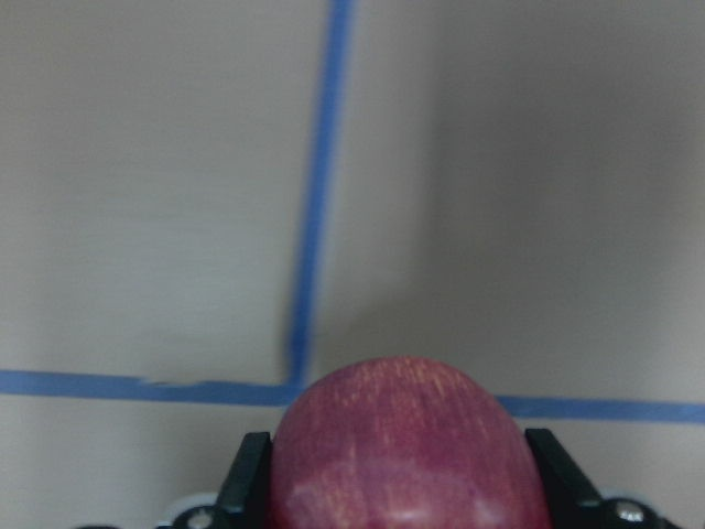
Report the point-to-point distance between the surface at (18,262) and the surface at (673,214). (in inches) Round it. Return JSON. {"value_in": 11}
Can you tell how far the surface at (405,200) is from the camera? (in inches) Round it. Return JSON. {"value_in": 9}
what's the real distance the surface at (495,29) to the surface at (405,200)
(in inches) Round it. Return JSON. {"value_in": 3}
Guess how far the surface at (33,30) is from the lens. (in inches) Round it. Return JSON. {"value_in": 8}
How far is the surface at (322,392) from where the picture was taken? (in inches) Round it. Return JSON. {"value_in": 5}
